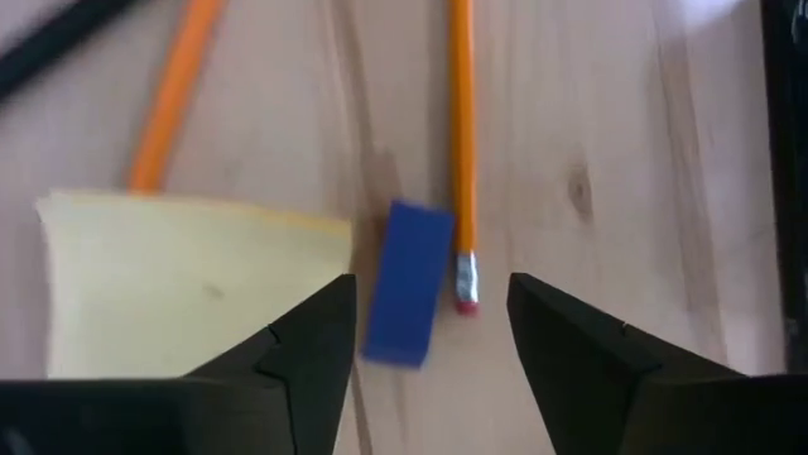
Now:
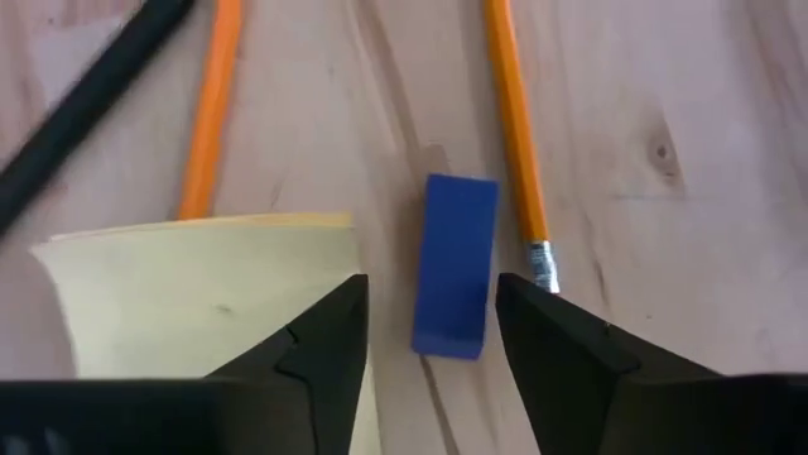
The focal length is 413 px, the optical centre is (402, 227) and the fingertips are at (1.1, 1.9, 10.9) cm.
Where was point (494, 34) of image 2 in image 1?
[455, 65]
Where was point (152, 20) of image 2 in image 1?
out of view
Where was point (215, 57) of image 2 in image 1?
[189, 27]
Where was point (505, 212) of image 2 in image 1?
[450, 235]
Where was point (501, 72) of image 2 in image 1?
[457, 104]
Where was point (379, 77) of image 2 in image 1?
[345, 79]
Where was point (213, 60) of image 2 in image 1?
[187, 30]
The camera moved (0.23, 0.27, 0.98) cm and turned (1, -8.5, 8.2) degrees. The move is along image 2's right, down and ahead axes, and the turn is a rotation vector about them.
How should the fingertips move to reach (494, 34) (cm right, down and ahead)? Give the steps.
Match in image 1: (455, 65)
Lens distortion: small
Without the rotation = (455, 65) rotated by (-1, 8.5, -8.2) degrees = (494, 59)
Parallax in y = 59 - 34 = 25 px
Pixels from centre = 59 - 227 = -168 px
Depth = (focal length * move down - pixels from centre * move ahead) / parallax = (413 * 0.27 - (-168) * 0.98) / 25 = (111.51 - (-164.64)) / 25 = 276.15 / 25 = 11.0 cm
Right of the camera = (x - centre x) * depth / focal length = (494 - 402) * 11.0 / 413 = 2.5 cm
Down from the camera = (y - centre y) * depth / focal length = (34 - 227) * 11.0 / 413 = -5.1 cm
From the fingertips = (right, down, depth) - fingertips = (2.5, -5.1, 11.0) - (1.1, 1.9, 10.9) = (1.4, -7.0, 0.1) cm
Between the fingers? no
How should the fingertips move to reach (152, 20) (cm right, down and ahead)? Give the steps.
Match in image 1: out of view, so can't triangulate
Estimated depth: about 11.6 cm
Right of the camera = (x - centre x) * depth / focal length = (152 - 402) * 11.6 / 413 = -7.0 cm
Down from the camera = (y - centre y) * depth / focal length = (20 - 227) * 11.6 / 413 = -5.8 cm
From the fingertips = (right, down, depth) - fingertips = (-7.0, -5.8, 11.6) - (1.1, 1.9, 10.9) = (-8.1, -7.7, 0.7) cm
Between the fingers? no
